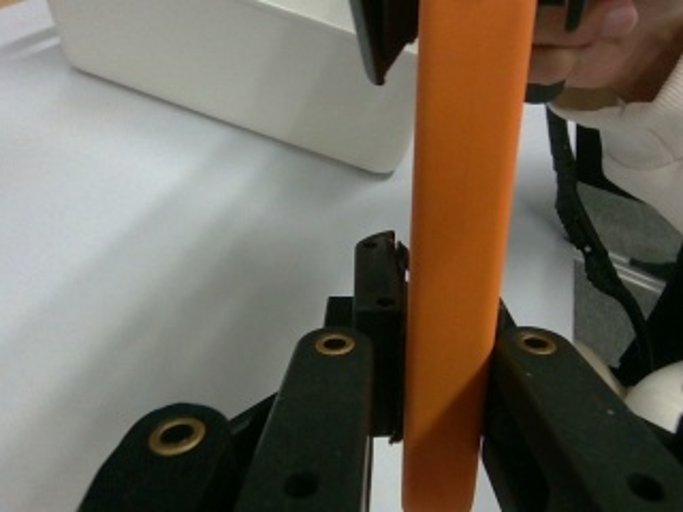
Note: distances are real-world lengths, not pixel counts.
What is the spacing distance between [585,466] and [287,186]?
0.28 metres

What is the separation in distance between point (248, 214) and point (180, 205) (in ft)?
0.13

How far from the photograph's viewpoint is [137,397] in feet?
0.66

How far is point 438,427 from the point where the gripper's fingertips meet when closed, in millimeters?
43

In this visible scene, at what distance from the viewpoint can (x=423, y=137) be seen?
63 millimetres

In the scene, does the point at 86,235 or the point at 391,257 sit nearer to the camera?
the point at 391,257

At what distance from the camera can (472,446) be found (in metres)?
0.08

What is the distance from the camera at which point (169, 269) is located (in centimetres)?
24.8

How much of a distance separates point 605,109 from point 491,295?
0.698ft

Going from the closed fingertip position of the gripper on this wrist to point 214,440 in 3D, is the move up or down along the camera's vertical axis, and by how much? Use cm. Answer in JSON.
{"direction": "down", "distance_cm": 2.1}

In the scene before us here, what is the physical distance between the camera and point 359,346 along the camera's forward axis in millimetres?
75

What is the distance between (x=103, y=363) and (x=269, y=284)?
8.6 cm

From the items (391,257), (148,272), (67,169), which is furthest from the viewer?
(67,169)

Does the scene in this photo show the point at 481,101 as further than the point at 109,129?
No

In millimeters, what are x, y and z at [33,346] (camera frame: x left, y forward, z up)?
(134, 208, -40)

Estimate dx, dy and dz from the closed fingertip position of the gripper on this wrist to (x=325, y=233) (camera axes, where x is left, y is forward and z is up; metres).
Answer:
(0.025, 0.175, 0.016)

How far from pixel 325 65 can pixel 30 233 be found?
0.19 metres

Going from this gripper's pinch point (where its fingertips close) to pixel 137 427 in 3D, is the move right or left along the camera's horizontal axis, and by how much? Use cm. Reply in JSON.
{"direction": "left", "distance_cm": 4.2}

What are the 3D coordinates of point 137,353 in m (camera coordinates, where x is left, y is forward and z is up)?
(0.092, 0.214, -0.044)

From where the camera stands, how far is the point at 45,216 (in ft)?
0.85

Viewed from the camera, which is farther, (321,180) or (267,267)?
(321,180)

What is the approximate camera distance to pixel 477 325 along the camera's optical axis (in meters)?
0.07

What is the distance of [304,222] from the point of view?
28.8cm

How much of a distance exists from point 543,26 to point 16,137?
1.007 ft

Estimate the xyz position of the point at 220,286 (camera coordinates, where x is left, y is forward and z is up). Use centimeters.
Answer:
(6.3, 24.6, -1.6)

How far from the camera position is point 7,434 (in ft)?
0.60

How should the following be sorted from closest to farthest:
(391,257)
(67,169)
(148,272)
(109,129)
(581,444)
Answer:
1. (581,444)
2. (391,257)
3. (148,272)
4. (67,169)
5. (109,129)
